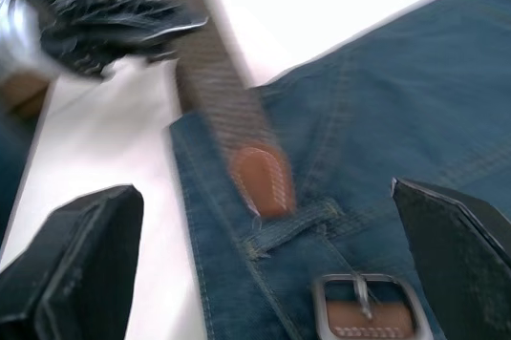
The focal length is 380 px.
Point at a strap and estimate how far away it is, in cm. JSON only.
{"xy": [255, 159], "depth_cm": 20.4}
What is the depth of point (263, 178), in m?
0.20
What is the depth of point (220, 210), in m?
0.22
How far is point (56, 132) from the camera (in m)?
0.35
